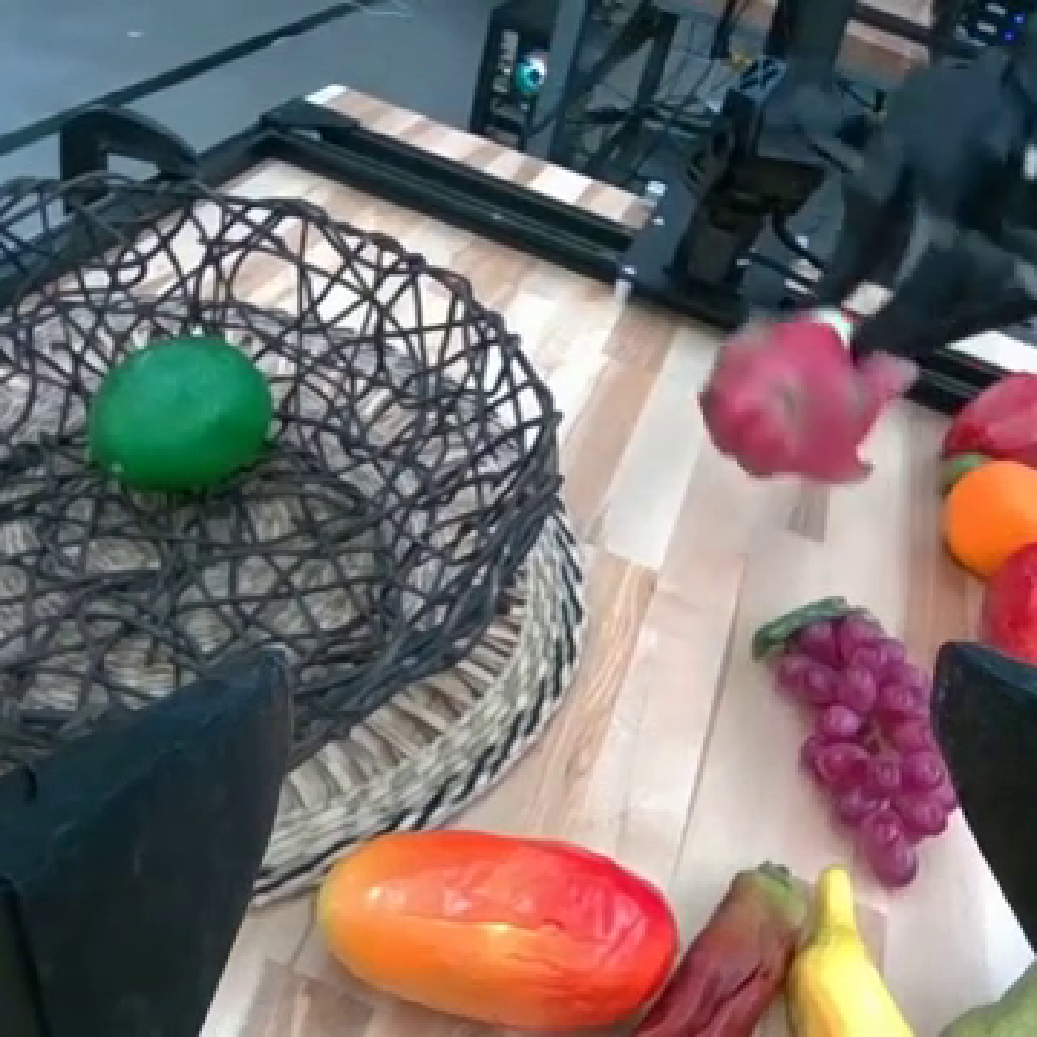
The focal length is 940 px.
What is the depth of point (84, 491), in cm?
43.0
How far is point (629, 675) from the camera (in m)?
0.446
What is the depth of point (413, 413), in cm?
52.8
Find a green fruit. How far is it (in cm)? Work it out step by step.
Pixel: (182, 407)
Endpoints: (90, 414), (272, 414)
Size in the image = 272 - 90 = 182 px
Physical size ≈ 7.8 cm
Distance = focal length × physical size / size in the image = 940 × 7.8 / 182 = 40.3 cm
